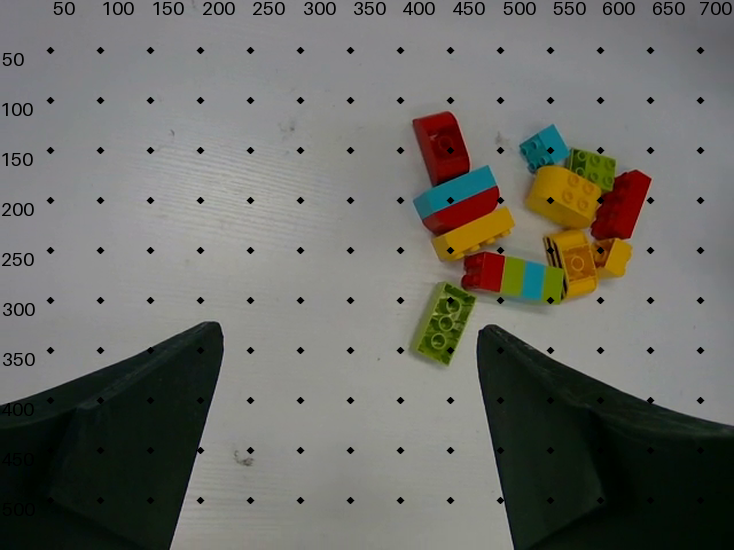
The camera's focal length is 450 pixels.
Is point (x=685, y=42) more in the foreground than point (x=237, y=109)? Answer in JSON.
{"answer": false}
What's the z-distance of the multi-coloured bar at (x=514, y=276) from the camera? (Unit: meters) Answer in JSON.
{"answer_m": 0.372}
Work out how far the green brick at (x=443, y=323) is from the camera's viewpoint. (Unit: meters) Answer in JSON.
{"answer_m": 0.379}
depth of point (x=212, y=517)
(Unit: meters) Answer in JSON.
{"answer_m": 0.340}
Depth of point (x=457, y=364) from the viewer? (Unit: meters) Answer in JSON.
{"answer_m": 0.389}
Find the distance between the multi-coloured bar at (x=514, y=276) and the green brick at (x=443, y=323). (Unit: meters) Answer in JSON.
{"answer_m": 0.071}
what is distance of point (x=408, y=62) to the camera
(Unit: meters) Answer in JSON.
{"answer_m": 0.399}
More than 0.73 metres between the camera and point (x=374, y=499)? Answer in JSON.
{"answer": false}
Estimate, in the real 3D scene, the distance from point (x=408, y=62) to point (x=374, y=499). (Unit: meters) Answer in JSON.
{"answer_m": 0.378}
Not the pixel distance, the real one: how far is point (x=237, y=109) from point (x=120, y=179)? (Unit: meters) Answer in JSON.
{"answer_m": 0.107}
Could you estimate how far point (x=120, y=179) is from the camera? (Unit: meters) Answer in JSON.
{"answer_m": 0.344}
